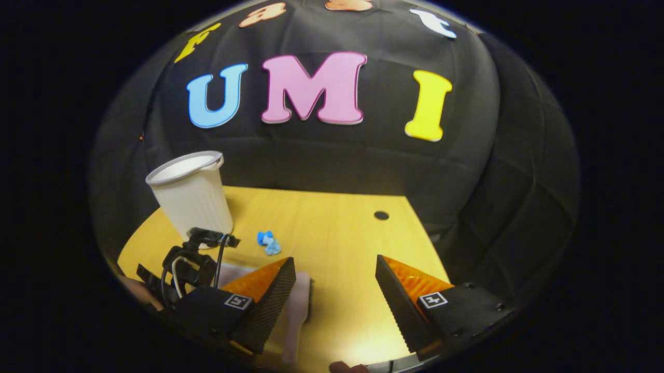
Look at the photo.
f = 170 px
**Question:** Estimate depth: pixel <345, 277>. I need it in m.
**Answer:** 0.35 m.

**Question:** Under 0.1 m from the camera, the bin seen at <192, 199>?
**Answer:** No.

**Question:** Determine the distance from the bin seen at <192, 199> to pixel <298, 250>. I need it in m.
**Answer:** 0.31 m.

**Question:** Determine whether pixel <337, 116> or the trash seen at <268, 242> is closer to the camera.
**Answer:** The trash seen at <268, 242>.

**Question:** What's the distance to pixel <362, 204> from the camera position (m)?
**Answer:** 0.64 m.

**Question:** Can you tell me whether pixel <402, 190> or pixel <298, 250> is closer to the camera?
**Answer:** Pixel <298, 250>.

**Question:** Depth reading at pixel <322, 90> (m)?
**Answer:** 0.45 m.

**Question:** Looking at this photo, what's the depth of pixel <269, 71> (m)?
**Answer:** 0.41 m.

